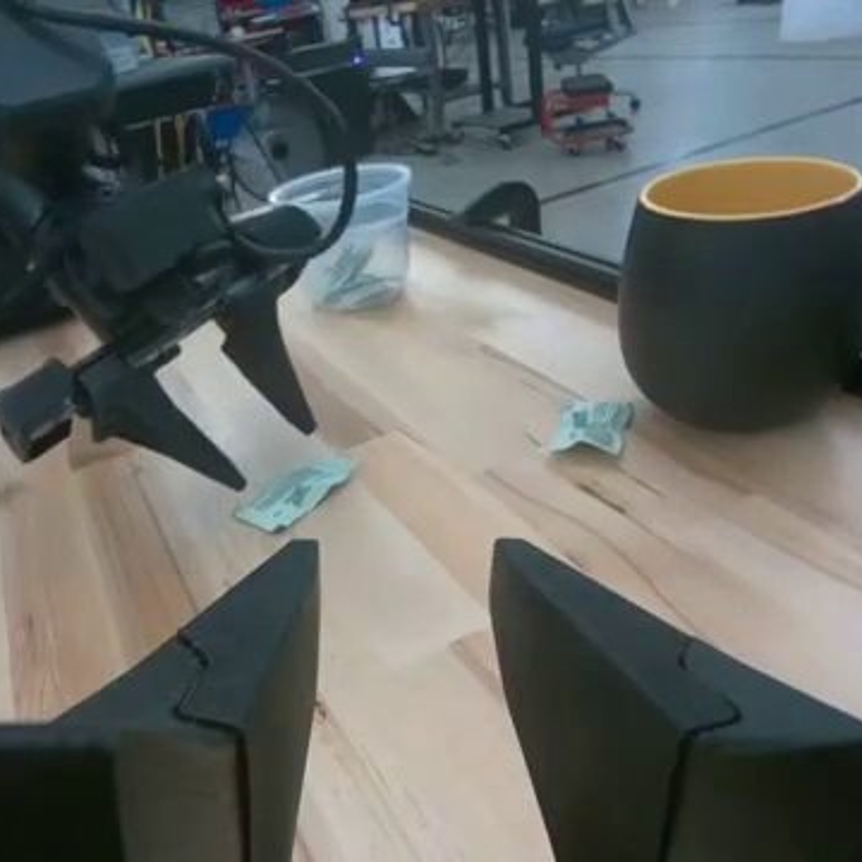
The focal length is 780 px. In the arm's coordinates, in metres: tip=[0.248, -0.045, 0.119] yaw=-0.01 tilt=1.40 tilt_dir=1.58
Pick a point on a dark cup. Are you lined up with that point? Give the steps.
Dark cup: at (748, 259)
Going straight down, the gripper lands: below the image
Gap right in the image ≈ 0.150 m
Gap up in the image ≈ 0.216 m
Image right, in the arm's axes = (cos(yaw), sin(yaw)) = (cos(-0.01), sin(-0.01)) = (1.000, -0.010)
Image up, in the arm's axes = (-sin(yaw), cos(yaw)) = (0.010, 1.000)
Move = gap right × image right + gap up × image up = 0.150 × (1.000, -0.010) + 0.216 × (0.010, 1.000) = (0.152, 0.214) m
New position = tip + move = (0.248, -0.045) + (0.152, 0.214) = (0.400, 0.169) m
Length of the move = √(0.152² + 0.214²) = 0.262 m
Lined up (within 0.02 m)? 0.262 ≥ 0.02, so no
